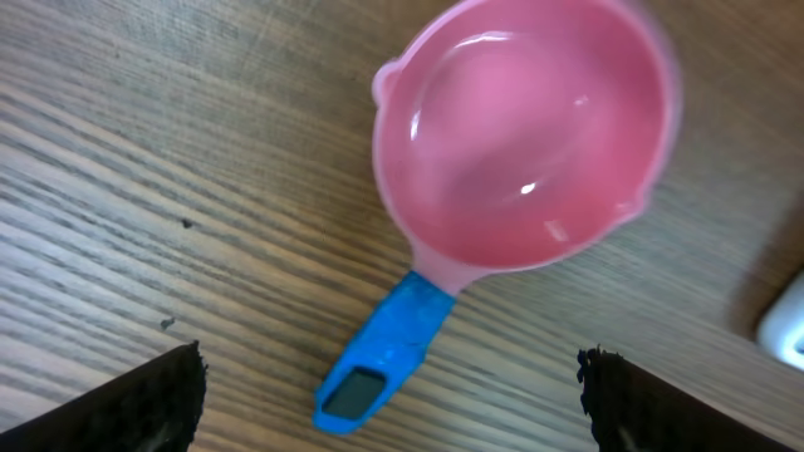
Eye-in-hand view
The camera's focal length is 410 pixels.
Please say if the pink scoop near (529, 99) is on the left or right of the tool. Return JSON.
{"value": "right"}
up or down in the picture so the gripper points at the pink scoop near (529, 99)
Return JSON.
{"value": "up"}
